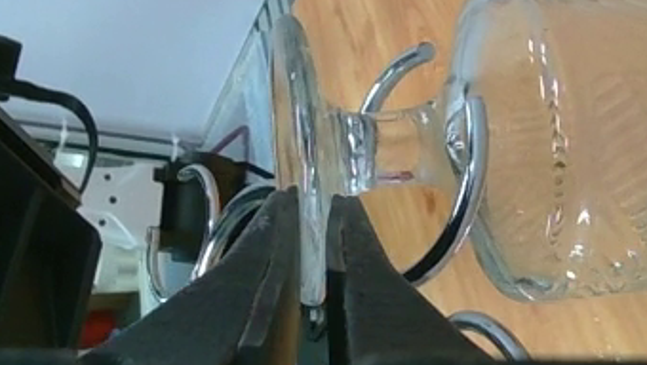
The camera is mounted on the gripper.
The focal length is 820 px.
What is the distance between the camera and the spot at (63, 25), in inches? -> ~35.5 in
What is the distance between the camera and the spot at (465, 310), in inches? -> ~20.3 in
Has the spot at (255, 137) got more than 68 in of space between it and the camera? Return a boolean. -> False
